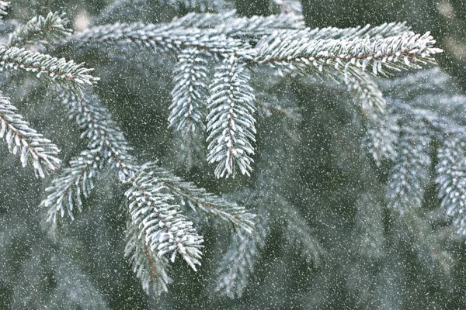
What's the overall length of the frosted pine sprig at [345, 51] (inches)? Leave out the unit.
Answer: 4.7
For this image, determine the depth of the frosted pine sprig at [345, 51]. Answer in inches. Leave out the unit.
Answer: 13.6
